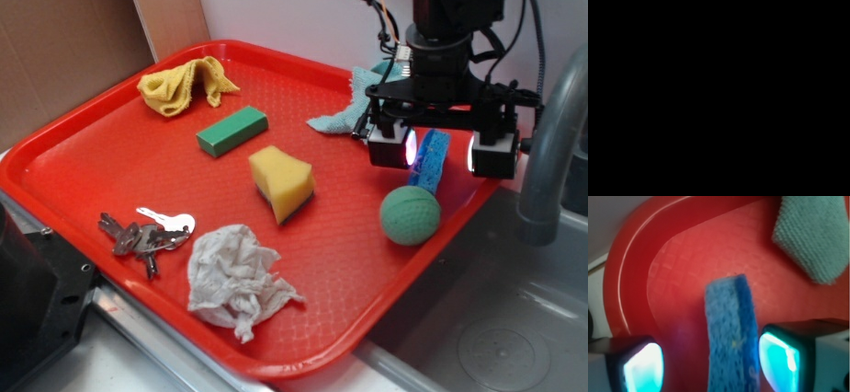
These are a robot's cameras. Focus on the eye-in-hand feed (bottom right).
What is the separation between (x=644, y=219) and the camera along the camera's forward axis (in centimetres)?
7.5

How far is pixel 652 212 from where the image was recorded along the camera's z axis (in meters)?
0.07

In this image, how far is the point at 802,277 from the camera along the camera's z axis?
3.64 inches

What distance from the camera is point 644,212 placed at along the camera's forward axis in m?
0.07

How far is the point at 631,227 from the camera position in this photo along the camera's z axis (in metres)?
0.07

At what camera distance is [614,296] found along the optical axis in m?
0.07
